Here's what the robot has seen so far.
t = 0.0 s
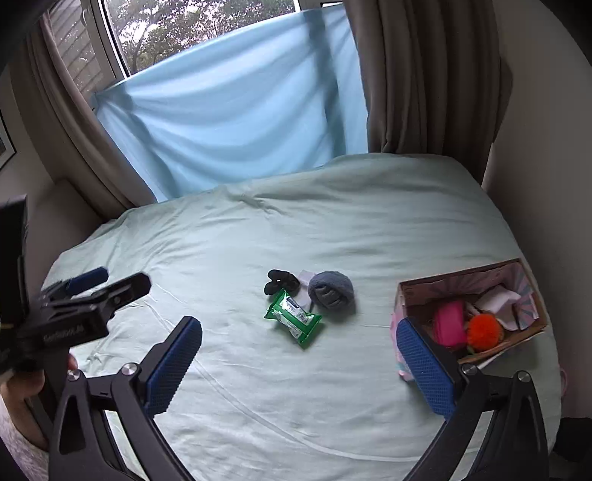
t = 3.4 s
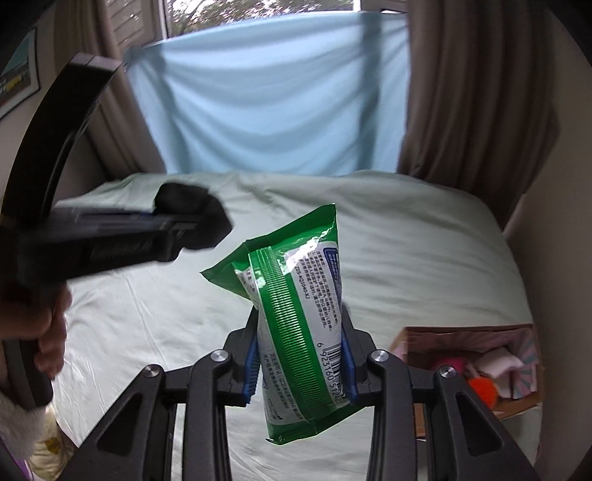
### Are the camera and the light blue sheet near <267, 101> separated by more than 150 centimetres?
No

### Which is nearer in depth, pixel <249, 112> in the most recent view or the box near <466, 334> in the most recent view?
box near <466, 334> in the most recent view

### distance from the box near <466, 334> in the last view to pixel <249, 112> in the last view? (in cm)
102.7

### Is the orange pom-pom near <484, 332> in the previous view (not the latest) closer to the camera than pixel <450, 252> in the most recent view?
Yes

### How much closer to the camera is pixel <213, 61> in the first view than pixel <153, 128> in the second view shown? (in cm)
24.1

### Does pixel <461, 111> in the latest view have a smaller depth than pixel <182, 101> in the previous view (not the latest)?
Yes

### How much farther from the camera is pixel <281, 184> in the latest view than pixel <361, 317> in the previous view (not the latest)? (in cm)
24.5

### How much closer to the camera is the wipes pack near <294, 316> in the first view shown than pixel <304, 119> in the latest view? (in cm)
41.1

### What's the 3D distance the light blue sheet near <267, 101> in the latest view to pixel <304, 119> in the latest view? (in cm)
17.0

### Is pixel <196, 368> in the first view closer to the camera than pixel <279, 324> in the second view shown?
No

